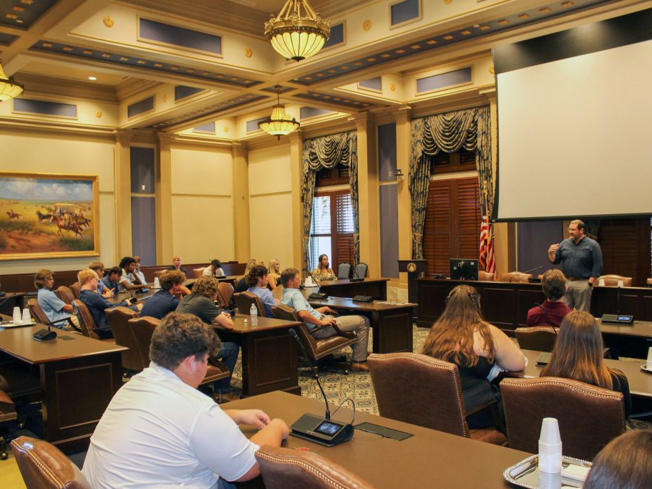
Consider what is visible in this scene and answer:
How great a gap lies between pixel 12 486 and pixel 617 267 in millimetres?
8514

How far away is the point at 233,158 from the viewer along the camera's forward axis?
14997mm

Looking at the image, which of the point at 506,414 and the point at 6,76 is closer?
the point at 506,414

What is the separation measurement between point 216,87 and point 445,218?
490 centimetres

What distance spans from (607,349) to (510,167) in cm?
446

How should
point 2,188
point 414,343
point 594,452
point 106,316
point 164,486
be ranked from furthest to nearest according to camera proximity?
point 2,188 → point 414,343 → point 106,316 → point 594,452 → point 164,486

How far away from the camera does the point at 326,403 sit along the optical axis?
8.30ft

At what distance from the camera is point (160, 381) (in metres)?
1.99

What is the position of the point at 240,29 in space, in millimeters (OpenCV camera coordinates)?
(-1269, -3198, 8526)

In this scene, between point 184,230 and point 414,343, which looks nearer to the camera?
point 414,343

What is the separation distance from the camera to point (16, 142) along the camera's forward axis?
476 inches

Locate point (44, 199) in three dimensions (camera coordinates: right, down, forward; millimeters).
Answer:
(-6061, -972, 12317)

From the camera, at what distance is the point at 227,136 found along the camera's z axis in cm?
1478

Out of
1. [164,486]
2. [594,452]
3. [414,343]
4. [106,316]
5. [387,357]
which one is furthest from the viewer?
[414,343]

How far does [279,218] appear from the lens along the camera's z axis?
14.3 meters

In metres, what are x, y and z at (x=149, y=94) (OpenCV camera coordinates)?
(-3.74, -3.19, 12.14)

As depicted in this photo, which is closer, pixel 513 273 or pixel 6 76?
pixel 6 76

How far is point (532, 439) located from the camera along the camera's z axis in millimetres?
2547

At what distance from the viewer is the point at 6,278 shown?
11.7 meters

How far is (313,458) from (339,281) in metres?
8.28

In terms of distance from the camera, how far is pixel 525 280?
28.0 feet

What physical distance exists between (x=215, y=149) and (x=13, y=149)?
4636 millimetres

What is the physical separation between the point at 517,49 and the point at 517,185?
6.23 feet
